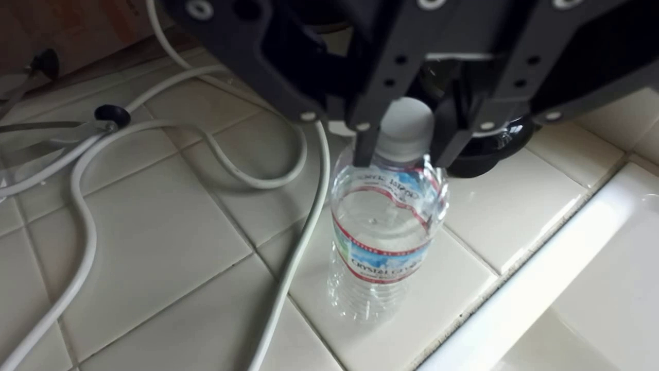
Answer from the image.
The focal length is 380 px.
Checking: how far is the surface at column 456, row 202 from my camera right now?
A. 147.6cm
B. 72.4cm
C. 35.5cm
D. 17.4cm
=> C
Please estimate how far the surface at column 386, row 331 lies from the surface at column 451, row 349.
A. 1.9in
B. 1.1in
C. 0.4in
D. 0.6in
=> A
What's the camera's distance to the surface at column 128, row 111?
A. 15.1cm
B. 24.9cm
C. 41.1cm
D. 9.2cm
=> C
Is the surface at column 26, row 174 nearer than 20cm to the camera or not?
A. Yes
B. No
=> B
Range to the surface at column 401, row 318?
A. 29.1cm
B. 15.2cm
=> A
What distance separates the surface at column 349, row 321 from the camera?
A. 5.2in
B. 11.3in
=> B
